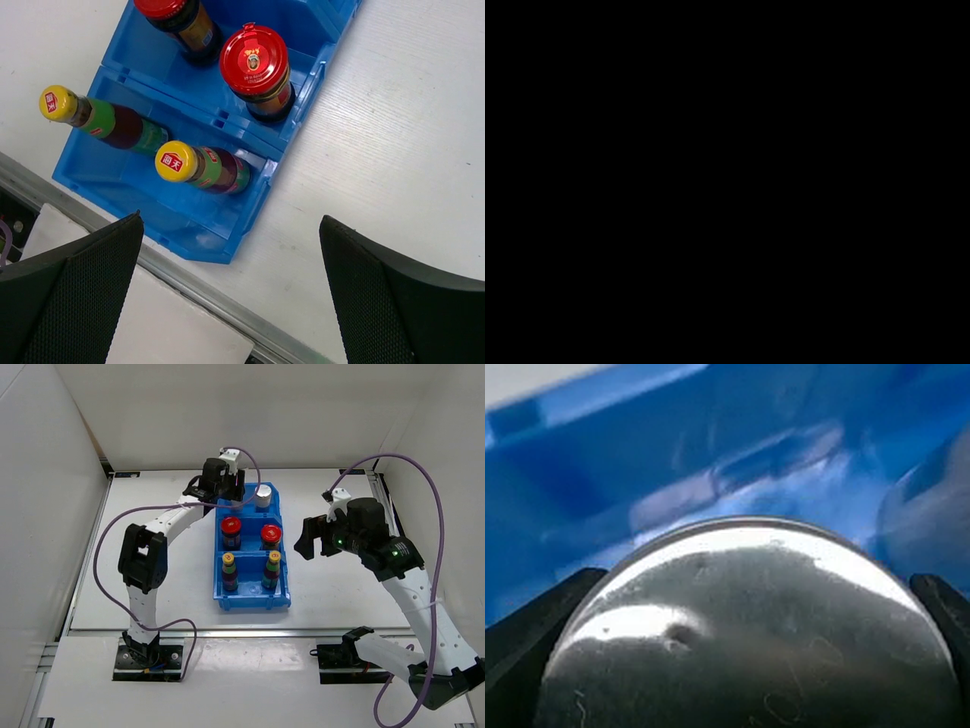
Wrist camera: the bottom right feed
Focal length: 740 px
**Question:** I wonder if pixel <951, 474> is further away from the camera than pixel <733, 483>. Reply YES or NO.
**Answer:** NO

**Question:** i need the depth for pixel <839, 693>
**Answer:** 9.7 cm

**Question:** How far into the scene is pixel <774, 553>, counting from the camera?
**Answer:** 10.2 cm

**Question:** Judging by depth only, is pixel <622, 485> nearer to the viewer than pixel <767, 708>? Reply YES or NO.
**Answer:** NO

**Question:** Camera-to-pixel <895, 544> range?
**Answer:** 28.3 cm

